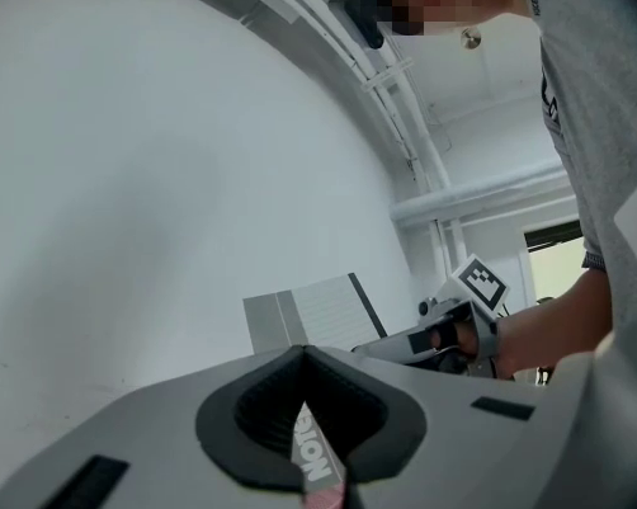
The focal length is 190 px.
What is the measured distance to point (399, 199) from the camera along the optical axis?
6.421 feet

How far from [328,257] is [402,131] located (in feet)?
5.16

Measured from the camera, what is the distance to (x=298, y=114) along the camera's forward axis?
2.585 feet

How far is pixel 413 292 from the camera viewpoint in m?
1.74

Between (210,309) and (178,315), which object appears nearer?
(178,315)

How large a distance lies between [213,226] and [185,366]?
30.7 centimetres

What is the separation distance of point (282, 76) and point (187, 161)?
81.0 centimetres

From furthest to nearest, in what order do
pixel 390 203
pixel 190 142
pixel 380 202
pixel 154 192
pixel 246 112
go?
pixel 390 203 > pixel 380 202 > pixel 246 112 > pixel 190 142 > pixel 154 192

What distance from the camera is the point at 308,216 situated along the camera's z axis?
0.69 m

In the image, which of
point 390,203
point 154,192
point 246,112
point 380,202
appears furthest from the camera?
point 390,203

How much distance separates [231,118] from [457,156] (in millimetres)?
2155

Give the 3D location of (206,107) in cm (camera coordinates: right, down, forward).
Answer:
(-31.5, -43.0, 41.5)

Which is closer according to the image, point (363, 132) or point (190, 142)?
point (190, 142)

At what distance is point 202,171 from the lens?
393 mm

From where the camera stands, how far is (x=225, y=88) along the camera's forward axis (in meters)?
0.47

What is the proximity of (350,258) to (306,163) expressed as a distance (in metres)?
0.47

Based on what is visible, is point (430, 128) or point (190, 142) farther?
point (430, 128)

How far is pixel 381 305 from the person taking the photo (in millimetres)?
1090

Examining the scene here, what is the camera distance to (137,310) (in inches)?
9.75

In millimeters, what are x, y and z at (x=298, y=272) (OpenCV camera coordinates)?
(-62, 56, 600)

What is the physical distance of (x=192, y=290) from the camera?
338 mm

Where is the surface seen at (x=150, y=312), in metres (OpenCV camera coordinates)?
(-0.302, 0.109, 0.265)

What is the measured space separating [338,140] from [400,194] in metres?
1.18
